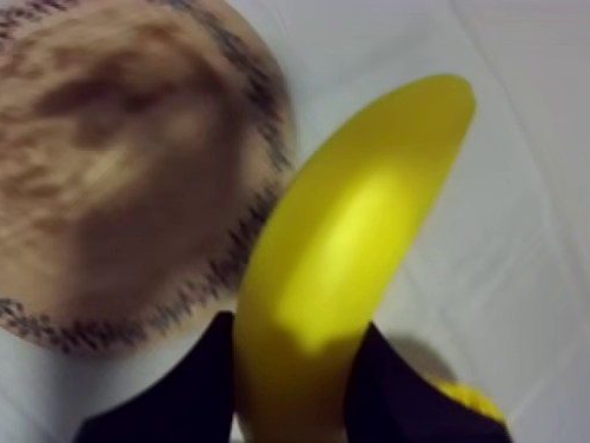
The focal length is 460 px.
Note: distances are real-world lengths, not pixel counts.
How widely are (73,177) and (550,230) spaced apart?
1.566ft

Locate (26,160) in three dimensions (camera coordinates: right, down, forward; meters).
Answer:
(-0.202, -0.046, 0.300)

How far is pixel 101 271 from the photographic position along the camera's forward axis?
318mm

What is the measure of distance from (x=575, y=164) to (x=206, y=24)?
384 mm

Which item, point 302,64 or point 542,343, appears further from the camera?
point 542,343

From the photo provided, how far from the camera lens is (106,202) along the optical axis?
0.320 meters

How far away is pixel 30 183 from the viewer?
0.302 metres

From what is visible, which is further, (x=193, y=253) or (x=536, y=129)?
(x=536, y=129)

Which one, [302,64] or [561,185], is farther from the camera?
[561,185]

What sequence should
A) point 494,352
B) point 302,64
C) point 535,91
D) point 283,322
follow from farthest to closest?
point 494,352
point 535,91
point 302,64
point 283,322

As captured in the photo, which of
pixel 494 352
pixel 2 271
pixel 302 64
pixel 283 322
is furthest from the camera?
pixel 494 352

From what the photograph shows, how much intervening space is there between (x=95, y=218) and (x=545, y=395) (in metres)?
0.528

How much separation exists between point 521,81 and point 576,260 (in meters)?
0.230

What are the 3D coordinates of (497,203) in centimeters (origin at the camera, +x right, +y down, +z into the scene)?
(20.5, -1.9, 43.2)

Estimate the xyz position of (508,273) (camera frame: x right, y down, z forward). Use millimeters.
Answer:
(222, 55, 440)

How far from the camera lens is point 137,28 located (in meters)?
0.320

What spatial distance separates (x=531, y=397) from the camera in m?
0.465

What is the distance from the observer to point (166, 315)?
32.8 cm

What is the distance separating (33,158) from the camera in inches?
11.87

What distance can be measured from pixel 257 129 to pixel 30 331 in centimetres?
23.5

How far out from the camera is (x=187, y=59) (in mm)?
333

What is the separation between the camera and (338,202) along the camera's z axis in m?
0.090

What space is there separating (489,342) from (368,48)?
31.6 centimetres
